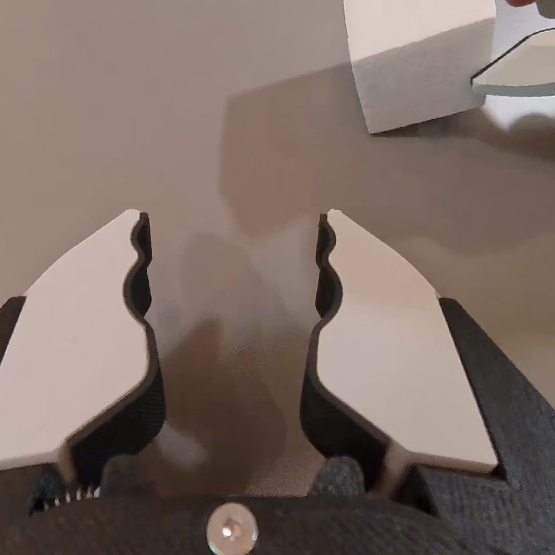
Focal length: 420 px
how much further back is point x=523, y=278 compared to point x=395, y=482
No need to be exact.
The depth gap between point x=395, y=482 and the farther point x=523, y=278 is 13 centimetres.
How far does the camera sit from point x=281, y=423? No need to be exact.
Seen from the camera, point x=281, y=423 lies at a depth of 16 centimetres.
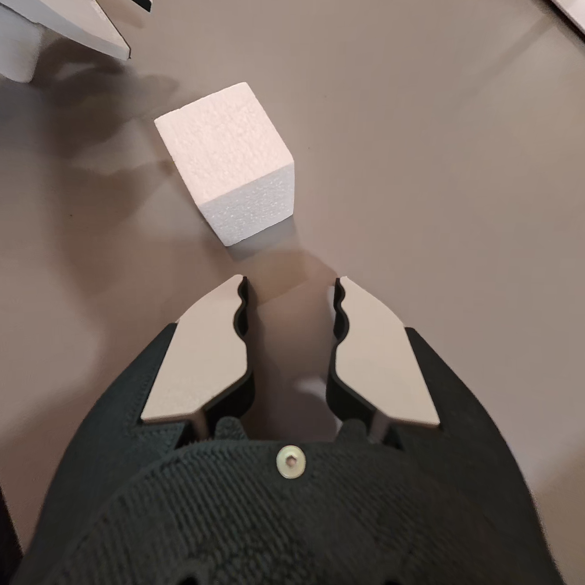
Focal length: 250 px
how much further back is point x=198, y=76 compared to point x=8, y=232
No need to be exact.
The depth gap between point x=8, y=232 and the farther point x=198, y=76 is 2 centimetres.
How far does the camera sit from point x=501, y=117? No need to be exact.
Seen from the camera, point x=501, y=117 lies at a depth of 17 centimetres.
